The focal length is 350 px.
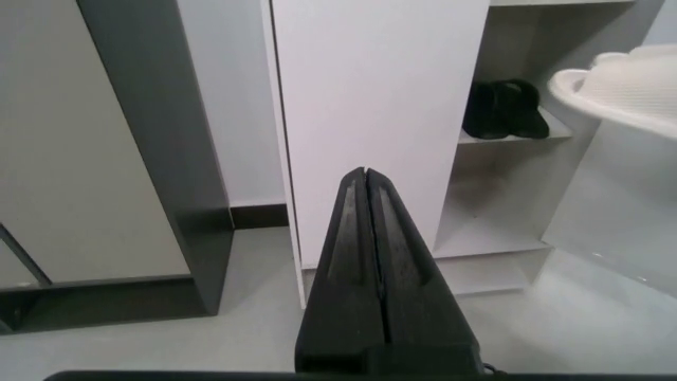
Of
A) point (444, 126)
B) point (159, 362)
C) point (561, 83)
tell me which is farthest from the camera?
point (159, 362)

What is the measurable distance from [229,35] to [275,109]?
29.5 cm

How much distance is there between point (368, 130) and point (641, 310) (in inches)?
29.32

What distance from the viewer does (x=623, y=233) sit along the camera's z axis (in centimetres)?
56.4

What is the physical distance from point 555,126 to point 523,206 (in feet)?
0.654

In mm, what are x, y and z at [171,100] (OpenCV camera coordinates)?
(-275, -158, 564)

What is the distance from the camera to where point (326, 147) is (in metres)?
0.493

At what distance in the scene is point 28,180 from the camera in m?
0.472

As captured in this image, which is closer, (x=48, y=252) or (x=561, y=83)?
(x=561, y=83)

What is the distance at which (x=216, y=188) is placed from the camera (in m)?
0.783

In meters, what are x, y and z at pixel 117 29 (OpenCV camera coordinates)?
(-0.269, -0.203, 0.414)

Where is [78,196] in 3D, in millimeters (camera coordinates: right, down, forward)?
(-380, 1, 497)

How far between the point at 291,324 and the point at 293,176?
1.125 ft

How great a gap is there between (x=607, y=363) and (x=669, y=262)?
24.2 centimetres

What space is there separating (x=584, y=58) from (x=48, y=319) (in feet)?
3.626

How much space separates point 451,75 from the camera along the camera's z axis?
1.456 ft

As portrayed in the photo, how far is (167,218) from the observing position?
54.2 cm

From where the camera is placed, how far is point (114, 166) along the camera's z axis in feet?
1.560

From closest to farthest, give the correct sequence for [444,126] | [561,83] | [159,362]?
[561,83]
[444,126]
[159,362]

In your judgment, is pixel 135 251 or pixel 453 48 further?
pixel 135 251

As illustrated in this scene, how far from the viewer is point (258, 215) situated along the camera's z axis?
35.46 inches

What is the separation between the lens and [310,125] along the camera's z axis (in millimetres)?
470
